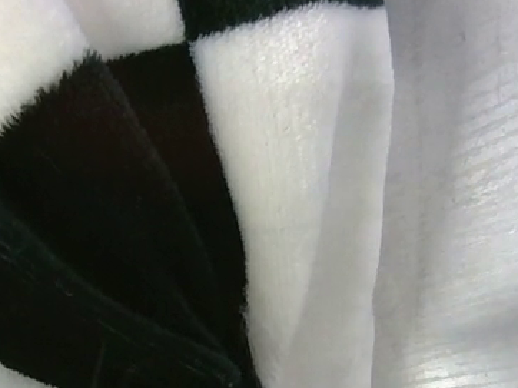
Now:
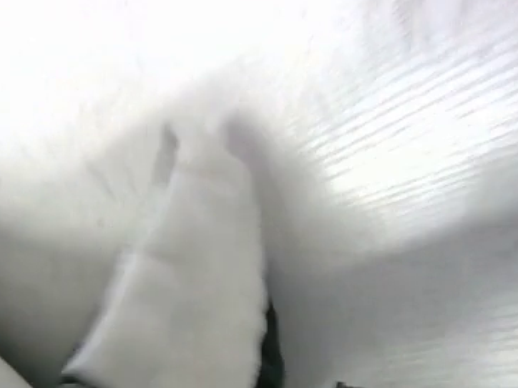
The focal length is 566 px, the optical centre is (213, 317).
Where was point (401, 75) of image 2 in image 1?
out of view
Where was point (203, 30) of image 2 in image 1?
out of view
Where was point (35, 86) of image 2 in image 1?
out of view
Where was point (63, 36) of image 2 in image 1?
out of view
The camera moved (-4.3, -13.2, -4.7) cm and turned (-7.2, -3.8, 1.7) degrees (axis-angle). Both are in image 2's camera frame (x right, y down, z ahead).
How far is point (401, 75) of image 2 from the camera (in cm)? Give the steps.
Match in image 1: out of view, so can't triangulate
Depth by eye: about 19.7 cm
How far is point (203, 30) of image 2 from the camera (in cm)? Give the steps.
Match in image 1: out of view, so can't triangulate
Depth by eye: about 23.2 cm
